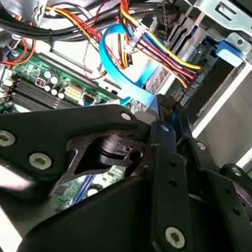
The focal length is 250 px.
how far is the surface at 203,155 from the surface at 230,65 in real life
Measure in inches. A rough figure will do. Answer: approximately 3 inches
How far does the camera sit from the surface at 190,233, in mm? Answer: approximately 67 millimeters
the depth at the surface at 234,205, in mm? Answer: approximately 84 millimeters
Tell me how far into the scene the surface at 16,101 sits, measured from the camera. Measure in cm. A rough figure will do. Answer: approximately 34 centimeters
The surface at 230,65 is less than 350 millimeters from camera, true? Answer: yes
